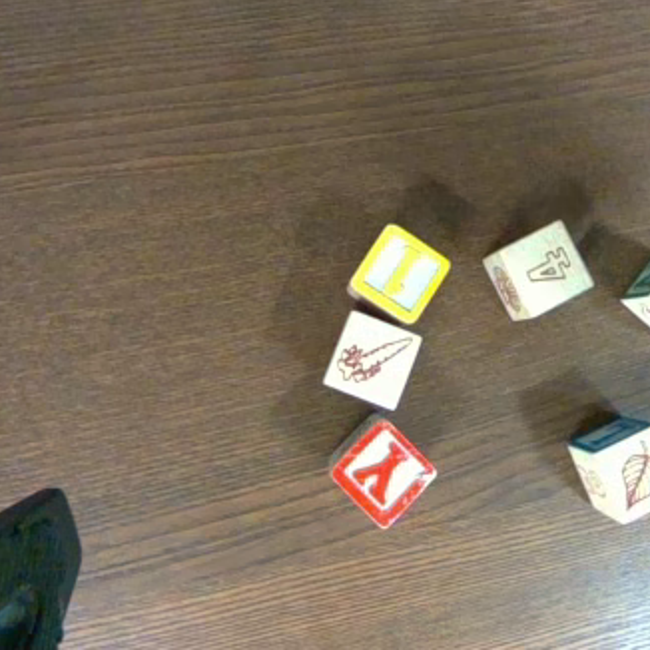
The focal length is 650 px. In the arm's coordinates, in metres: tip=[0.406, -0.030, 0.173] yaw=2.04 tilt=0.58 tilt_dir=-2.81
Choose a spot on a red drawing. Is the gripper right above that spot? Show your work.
Red drawing: pixel (353, 369)
Going straight down, the gripper lands at: (359, 429)
Error right in the picture ≈ -0.003 m
Error up in the picture ≈ 0.023 m
Picture right, in the arm's axes = (cos(yaw), sin(yaw)) = (cos(2.04), sin(2.04)) = (-0.452, 0.892)
Picture up, in the arm's axes = (-sin(yaw), cos(yaw)) = (-0.892, -0.452)
Move = error right × picture right + error up × picture up = -0.003 × (-0.452, 0.892) + 0.023 × (-0.892, -0.452) = (-0.019, -0.013) m
Goal = tip + move = (0.406, -0.030) + (-0.019, -0.013) = (0.387, -0.043) m
Distance to move = √((-0.019)² + (-0.013)²) = 0.023 m
Lined up (within 0.02 m)? 0.023 ≥ 0.02, so no
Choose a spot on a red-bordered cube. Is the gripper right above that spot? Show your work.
Red-bordered cube: pixel (381, 469)
Going straight down, the gripper lands at: (359, 429)
Error right in the picture ≈ 0.008 m
Error up in the picture ≈ -0.015 m
Picture right, in the arm's axes = (cos(yaw), sin(yaw)) = (cos(2.04), sin(2.04)) = (-0.452, 0.892)
Picture up, in the arm's axes = (-sin(yaw), cos(yaw)) = (-0.892, -0.452)
Move = error right × picture right + error up × picture up = 0.008 × (-0.452, 0.892) + (-0.015) × (-0.892, -0.452) = (0.010, 0.014) m
Goal = tip + move = (0.406, -0.030) + (0.010, 0.014) = (0.416, -0.016) m
Distance to move = √(0.010² + 0.014²) = 0.017 m
Lined up (within 0.02 m)? 0.017 < 0.02, so yes
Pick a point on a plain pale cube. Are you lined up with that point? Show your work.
Plain pale cube: pixel (537, 270)
Going straight down, the gripper lands at: (359, 429)
Error right in the picture ≈ 0.069 m
Error up in the picture ≈ 0.063 m
Picture right, in the arm's axes = (cos(yaw), sin(yaw)) = (cos(2.04), sin(2.04)) = (-0.452, 0.892)
Picture up, in the arm's axes = (-sin(yaw), cos(yaw)) = (-0.892, -0.452)
Move = error right × picture right + error up × picture up = 0.069 × (-0.452, 0.892) + 0.063 × (-0.892, -0.452) = (-0.087, 0.033) m
Goal = tip + move = (0.406, -0.030) + (-0.087, 0.033) = (0.319, 0.003) m
Distance to move = √((-0.087)² + 0.033²) = 0.093 m
Lined up (within 0.02 m)? 0.093 ≥ 0.02, so no
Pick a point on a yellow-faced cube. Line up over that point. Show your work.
Yellow-faced cube: pixel (399, 278)
Going straight down, the gripper lands at: (359, 429)
Error right in the picture ≈ 0.014 m
Error up in the picture ≈ 0.058 m
Picture right, in the arm's axes = (cos(yaw), sin(yaw)) = (cos(2.04), sin(2.04)) = (-0.452, 0.892)
Picture up, in the arm's axes = (-sin(yaw), cos(yaw)) = (-0.892, -0.452)
Move = error right × picture right + error up × picture up = 0.014 × (-0.452, 0.892) + 0.058 × (-0.892, -0.452) = (-0.058, -0.014) m
Goal = tip + move = (0.406, -0.030) + (-0.058, -0.014) = (0.348, -0.044) m
Distance to move = √((-0.058)² + (-0.014)²) = 0.060 m
Lined up before the move (within 0.02 m)? 0.060 ≥ 0.02, so no
